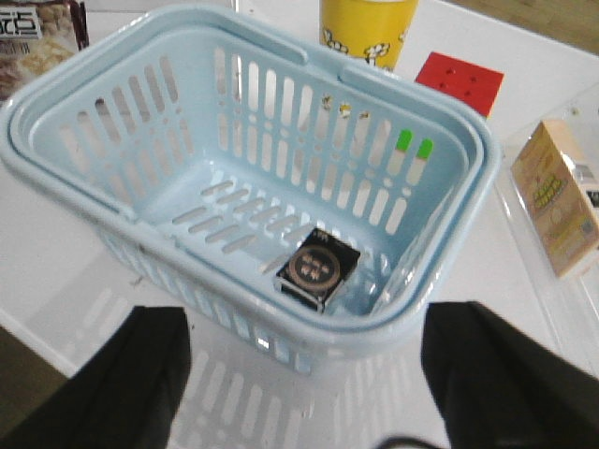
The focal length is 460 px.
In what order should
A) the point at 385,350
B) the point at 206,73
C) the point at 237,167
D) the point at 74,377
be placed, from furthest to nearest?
the point at 237,167 > the point at 206,73 > the point at 385,350 > the point at 74,377

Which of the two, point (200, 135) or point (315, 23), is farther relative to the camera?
point (315, 23)

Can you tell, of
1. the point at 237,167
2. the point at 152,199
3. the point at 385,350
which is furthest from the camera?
the point at 237,167

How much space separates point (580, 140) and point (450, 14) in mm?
382

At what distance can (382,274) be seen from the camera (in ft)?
1.516

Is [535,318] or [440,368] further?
[535,318]

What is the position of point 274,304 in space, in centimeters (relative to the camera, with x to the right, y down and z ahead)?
(-1.2, 4.8, 24.3)

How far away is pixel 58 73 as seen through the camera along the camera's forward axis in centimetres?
33.9

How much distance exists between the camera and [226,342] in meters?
0.418

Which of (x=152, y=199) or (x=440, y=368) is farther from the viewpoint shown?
(x=152, y=199)

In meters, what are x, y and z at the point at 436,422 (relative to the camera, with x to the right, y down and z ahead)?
(0.118, 0.176, 0.391)

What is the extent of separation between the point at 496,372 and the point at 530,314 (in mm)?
424

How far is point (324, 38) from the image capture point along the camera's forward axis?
0.530 metres

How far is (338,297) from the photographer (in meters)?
0.446

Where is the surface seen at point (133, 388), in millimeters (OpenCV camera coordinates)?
(-28, 31, 81)

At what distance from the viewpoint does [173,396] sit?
0.096 metres

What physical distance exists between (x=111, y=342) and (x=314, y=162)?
0.379 metres

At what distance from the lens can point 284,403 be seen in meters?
0.392

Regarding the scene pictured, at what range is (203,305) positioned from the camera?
39.4cm

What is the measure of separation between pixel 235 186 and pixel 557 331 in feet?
1.172

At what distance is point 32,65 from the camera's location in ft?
1.767

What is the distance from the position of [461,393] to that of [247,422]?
1.097 feet

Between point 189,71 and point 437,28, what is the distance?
47.2cm
